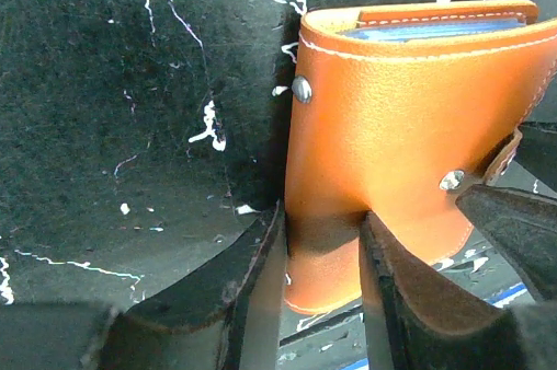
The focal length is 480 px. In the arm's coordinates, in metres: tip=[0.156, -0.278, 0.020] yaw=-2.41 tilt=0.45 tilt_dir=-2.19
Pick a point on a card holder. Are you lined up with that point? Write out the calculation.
Card holder: pixel (412, 105)
Where the gripper would land: (320, 212)
Gap right in the image: about 0.020 m
Gap up in the image: about 0.045 m
Image right, in the arm's axes = (cos(yaw), sin(yaw)) = (cos(-2.41), sin(-2.41)) = (-0.744, -0.668)
Image up, in the arm's axes = (-sin(yaw), cos(yaw)) = (0.668, -0.744)
Move = gap right * image right + gap up * image up = 0.020 * (-0.744, -0.668) + 0.045 * (0.668, -0.744) = (0.015, -0.047) m
Target = tip + move = (0.156, -0.278) + (0.015, -0.047) = (0.171, -0.325) m
Distance to move = sqrt(0.015^2 + (-0.047)^2) = 0.049 m
Lined up (within 0.02 m)? 0.049 >= 0.02, so no
